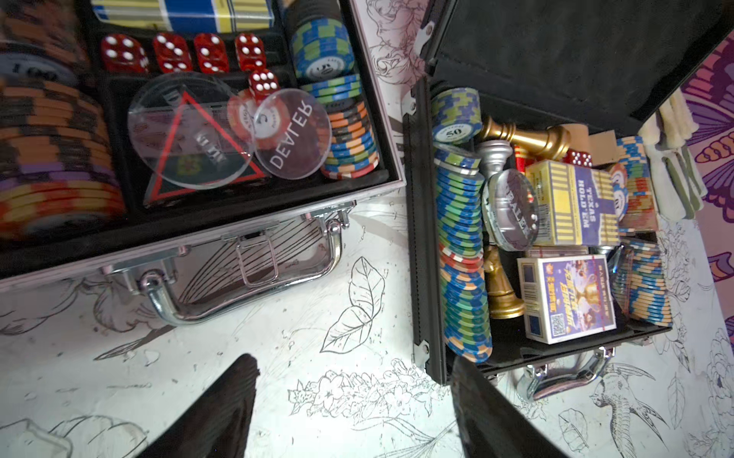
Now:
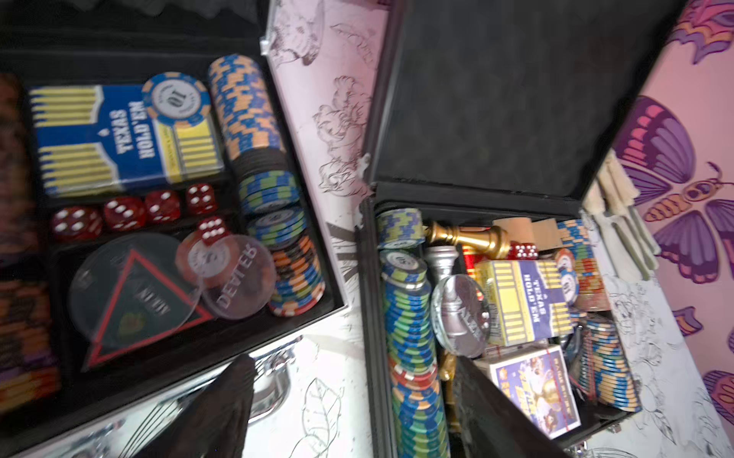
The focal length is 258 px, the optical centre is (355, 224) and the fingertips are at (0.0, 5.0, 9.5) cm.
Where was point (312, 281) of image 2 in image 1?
[369, 147]
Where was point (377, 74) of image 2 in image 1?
out of view
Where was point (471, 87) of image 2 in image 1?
out of view
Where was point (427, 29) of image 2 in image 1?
out of view
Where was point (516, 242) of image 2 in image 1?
[573, 149]
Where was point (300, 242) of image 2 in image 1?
[357, 105]
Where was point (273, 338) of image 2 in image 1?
[331, 196]
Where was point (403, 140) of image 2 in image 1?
[472, 12]
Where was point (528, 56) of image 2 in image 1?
out of view
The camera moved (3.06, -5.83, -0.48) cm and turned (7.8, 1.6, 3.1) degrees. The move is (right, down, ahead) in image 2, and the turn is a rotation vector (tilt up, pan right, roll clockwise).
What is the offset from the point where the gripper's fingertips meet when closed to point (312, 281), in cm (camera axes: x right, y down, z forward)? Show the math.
Match in image 1: (369, 147)
Lens distortion: small, but non-square pixels can throw off triangulation
Depth ≈ 17.1 cm
Right of the camera ≈ -2.9 cm
Down from the camera ≈ 3.6 cm
From the fingertips = (right, down, depth) - fingertips = (-2.9, 3.6, 17.1) - (0.0, 5.0, 9.5) = (-2.9, -1.4, 7.6) cm
If I closed now, would that point be between the fingertips? no
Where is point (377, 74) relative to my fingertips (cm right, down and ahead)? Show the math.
Match in image 1: out of view, so can't triangulate
Depth ≈ 18.2 cm
Right of the camera ≈ 1.6 cm
Down from the camera ≈ -10.0 cm
From the fingertips = (right, down, depth) - fingertips = (1.6, -10.0, 18.2) - (0.0, 5.0, 9.5) = (1.6, -15.0, 8.7) cm
If I closed now, would that point be between the fingertips? no
